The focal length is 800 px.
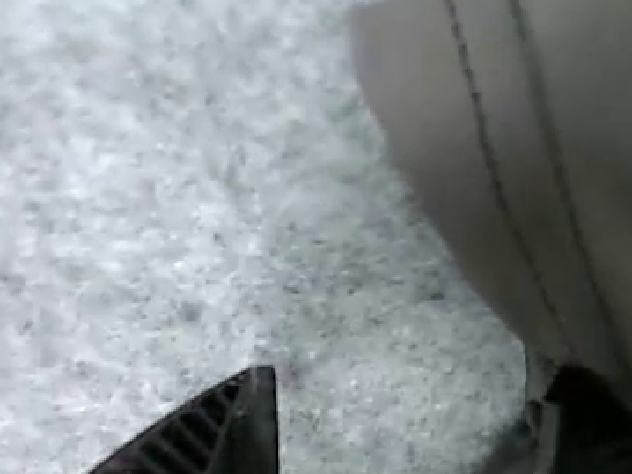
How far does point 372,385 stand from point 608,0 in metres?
0.073

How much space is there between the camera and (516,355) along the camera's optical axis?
13.8cm

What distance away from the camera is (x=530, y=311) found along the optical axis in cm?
12.9

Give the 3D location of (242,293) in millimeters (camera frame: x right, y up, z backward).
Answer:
(-12, -9, -133)

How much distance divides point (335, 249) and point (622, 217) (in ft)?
0.145

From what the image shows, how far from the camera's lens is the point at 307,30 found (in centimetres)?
11.5

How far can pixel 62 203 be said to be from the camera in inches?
4.91

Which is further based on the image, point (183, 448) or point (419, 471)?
point (419, 471)

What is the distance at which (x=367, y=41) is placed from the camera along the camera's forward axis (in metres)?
0.117

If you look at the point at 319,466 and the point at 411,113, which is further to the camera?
the point at 319,466

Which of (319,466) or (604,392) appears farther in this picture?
(319,466)

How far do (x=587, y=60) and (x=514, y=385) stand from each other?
0.190 ft

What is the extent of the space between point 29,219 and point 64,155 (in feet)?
0.042

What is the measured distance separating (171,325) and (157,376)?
1.1 centimetres

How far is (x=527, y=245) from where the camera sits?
12.4cm

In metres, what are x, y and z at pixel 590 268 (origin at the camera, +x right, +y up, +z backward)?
(0.043, -0.005, -0.125)

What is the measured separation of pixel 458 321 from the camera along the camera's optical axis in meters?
0.136

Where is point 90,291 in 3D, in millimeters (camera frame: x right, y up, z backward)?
(-37, -9, -132)

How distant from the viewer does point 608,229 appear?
4.82 inches

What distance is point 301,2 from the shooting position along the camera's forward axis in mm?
113
